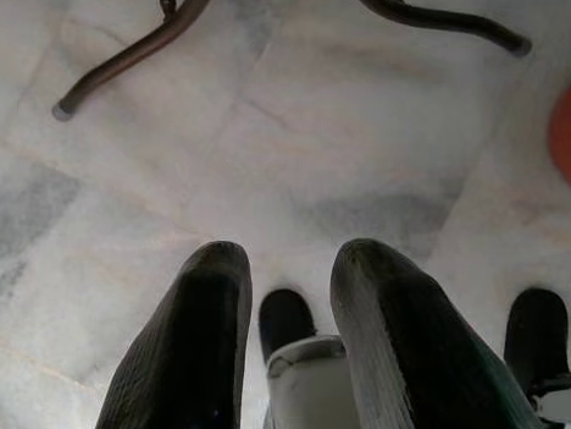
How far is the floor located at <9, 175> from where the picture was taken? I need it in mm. 677 mm
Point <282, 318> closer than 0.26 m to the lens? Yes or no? no
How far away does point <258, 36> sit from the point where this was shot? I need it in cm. 69.8 cm
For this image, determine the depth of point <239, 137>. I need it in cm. 68.4 cm
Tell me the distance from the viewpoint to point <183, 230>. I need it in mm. 669 mm
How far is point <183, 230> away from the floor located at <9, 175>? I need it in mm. 262 mm
